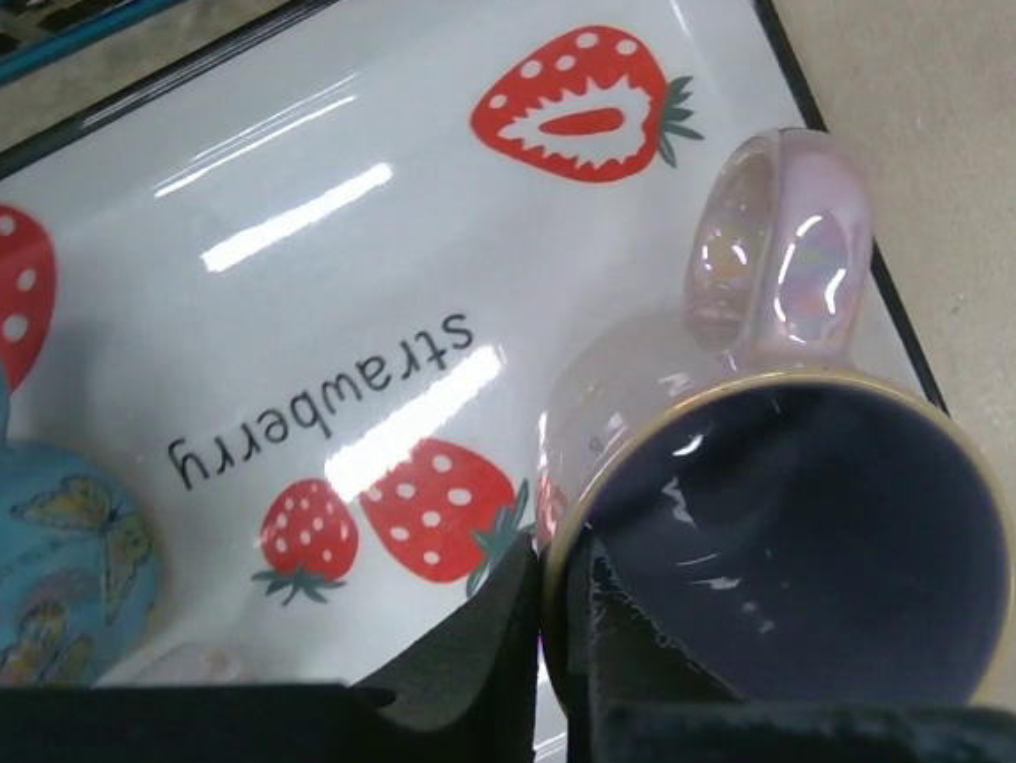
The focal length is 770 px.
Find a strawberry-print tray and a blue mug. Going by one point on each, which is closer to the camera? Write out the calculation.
Strawberry-print tray: pixel (288, 268), depth ≈ 23.8 cm
Blue mug: pixel (0, 570), depth ≈ 18.4 cm
Comparison: 18.4 < 23.8
Answer: blue mug
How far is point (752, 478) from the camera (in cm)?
18.3
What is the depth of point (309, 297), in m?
0.240
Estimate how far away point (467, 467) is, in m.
0.249
